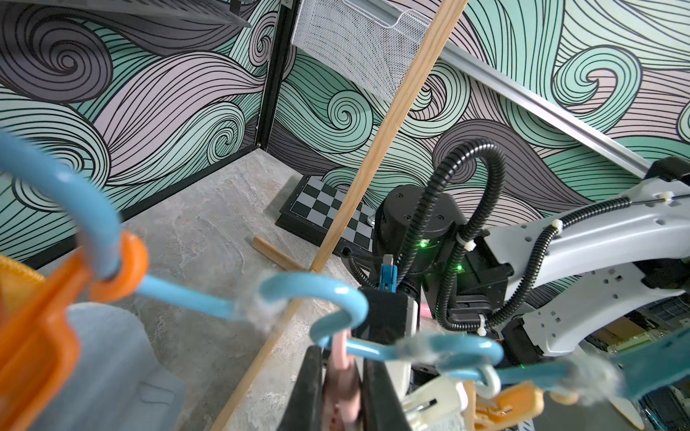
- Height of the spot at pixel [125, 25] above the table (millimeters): 263
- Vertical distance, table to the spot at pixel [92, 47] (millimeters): 239
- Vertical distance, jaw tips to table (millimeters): 313
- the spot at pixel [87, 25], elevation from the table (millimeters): 260
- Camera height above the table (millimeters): 405
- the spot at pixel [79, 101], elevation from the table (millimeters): 178
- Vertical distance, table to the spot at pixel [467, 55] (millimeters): 425
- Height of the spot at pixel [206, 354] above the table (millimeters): 0
